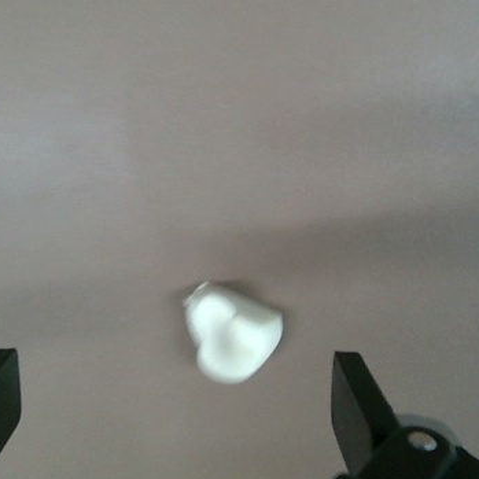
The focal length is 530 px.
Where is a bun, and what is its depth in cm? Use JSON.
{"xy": [232, 330], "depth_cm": 32.3}
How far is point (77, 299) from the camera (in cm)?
35.3
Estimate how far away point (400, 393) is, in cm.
34.8
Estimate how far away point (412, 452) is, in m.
0.101
